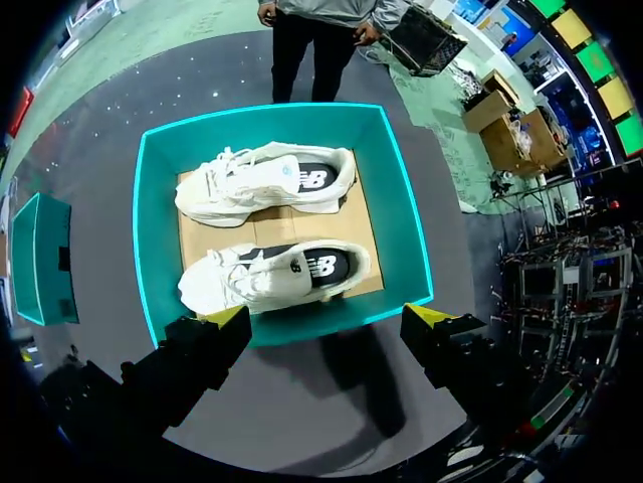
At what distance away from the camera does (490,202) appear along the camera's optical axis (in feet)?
5.13

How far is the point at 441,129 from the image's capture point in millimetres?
1547

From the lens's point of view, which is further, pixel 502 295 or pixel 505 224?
pixel 505 224

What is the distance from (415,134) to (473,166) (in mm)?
1626

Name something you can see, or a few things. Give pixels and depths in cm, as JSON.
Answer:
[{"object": "shoebox", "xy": [397, 222], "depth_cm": 31.1}]

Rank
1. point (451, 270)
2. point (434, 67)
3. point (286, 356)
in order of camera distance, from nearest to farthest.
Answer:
point (286, 356)
point (451, 270)
point (434, 67)

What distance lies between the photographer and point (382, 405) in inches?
13.67

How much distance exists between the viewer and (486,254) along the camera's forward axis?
1451 millimetres

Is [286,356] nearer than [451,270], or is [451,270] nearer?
[286,356]

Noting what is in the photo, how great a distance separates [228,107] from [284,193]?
132.4cm

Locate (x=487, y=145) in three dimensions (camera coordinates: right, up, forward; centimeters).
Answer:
(173.9, 92.5, 166.3)

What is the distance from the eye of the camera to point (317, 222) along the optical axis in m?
0.38

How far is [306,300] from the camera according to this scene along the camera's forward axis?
261 mm

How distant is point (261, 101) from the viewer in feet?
3.99

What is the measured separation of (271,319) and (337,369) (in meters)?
0.18

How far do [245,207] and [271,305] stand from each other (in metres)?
0.14

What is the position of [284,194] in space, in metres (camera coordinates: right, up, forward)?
(-0.055, 0.049, 0.279)

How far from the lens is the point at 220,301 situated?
252 mm
